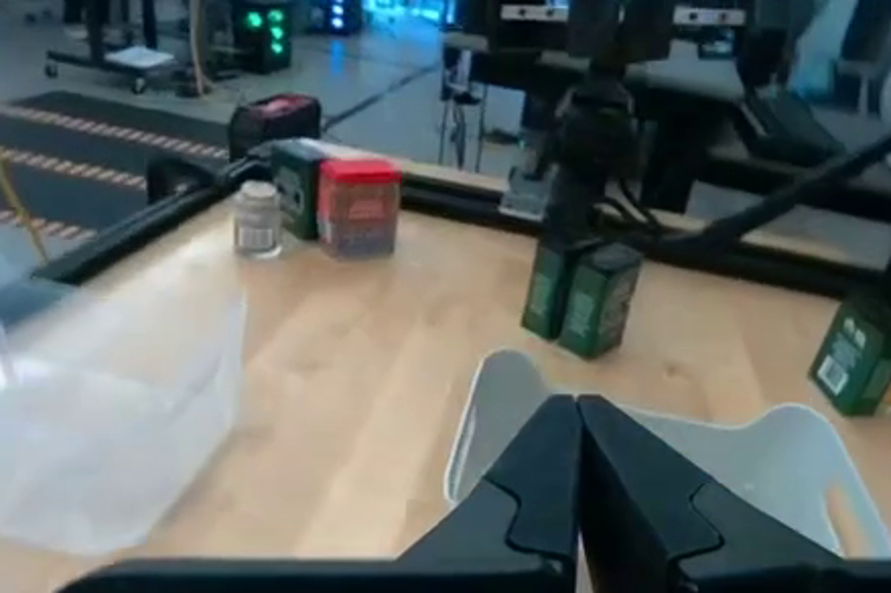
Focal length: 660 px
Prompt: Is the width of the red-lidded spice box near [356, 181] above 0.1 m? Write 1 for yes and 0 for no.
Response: 0

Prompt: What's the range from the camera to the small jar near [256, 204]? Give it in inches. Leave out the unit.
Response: 22.0

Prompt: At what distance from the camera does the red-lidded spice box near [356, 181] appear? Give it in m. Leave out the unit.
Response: 0.574

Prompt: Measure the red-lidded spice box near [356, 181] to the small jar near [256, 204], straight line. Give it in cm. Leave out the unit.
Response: 8.6

